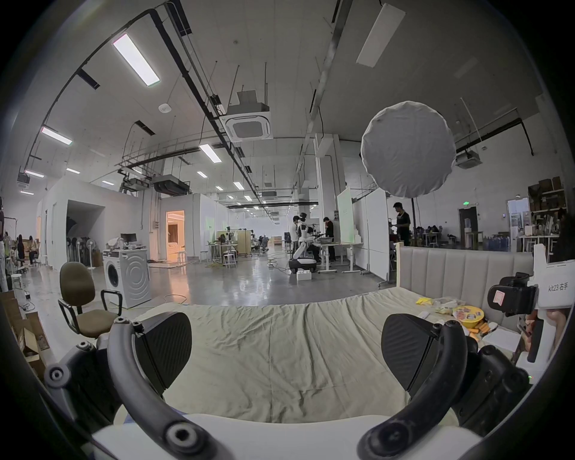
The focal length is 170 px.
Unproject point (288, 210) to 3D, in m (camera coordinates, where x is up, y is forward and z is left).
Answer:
(0.905, 7.664, -0.046)

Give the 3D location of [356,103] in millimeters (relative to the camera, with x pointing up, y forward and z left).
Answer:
(4042, 4168, -2175)

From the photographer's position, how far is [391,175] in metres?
1.203

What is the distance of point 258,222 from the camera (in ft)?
25.390

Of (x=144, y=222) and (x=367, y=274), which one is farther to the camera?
(x=144, y=222)

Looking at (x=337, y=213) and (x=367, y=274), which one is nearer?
(x=367, y=274)

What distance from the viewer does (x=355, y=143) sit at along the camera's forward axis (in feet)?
21.337

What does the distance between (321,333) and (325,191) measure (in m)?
5.919

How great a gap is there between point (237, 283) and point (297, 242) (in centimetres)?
193.0

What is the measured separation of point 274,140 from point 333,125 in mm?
2469

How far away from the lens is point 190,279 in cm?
378.5

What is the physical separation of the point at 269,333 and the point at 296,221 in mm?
3874

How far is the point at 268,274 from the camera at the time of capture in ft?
14.501

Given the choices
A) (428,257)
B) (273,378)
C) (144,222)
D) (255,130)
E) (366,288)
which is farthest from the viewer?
(144,222)

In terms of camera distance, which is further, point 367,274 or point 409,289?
point 367,274

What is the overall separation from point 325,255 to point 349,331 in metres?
3.856

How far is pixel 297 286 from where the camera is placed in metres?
3.217

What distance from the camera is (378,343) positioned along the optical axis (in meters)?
0.568

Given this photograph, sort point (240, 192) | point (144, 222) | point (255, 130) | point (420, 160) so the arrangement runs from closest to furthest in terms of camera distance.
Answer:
point (420, 160) < point (255, 130) < point (144, 222) < point (240, 192)

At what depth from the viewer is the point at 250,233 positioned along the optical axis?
290.66 inches

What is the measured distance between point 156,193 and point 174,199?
942 millimetres

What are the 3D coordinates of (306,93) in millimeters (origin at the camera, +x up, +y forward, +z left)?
(4118, 4016, -568)

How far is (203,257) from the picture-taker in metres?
6.445
